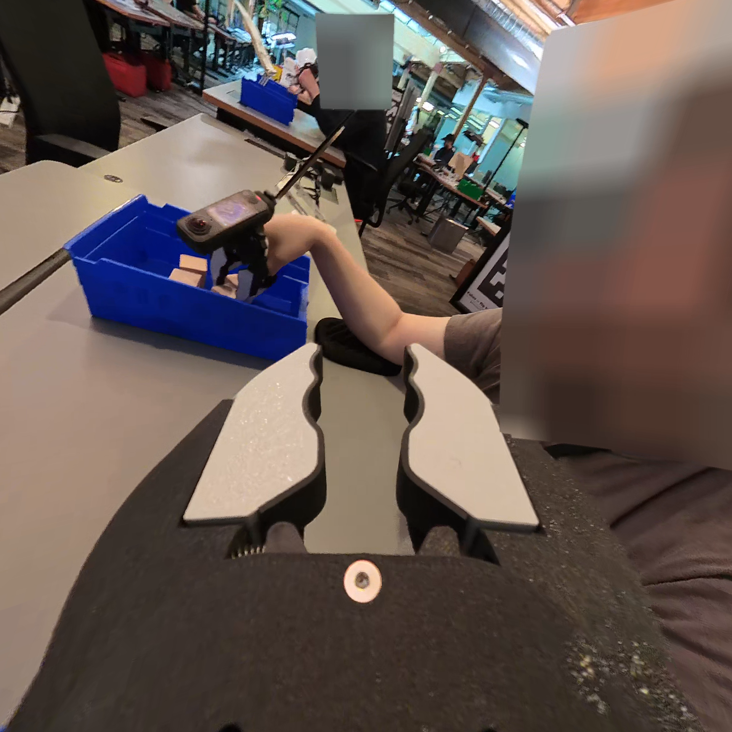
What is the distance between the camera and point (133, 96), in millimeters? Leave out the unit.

3343

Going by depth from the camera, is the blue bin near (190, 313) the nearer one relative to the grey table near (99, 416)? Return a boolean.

False

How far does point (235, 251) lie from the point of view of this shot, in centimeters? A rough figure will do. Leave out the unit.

44

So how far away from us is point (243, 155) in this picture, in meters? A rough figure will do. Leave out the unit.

1.33

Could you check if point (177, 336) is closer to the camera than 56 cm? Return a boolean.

True

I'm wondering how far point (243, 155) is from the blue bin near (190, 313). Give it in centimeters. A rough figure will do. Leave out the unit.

127

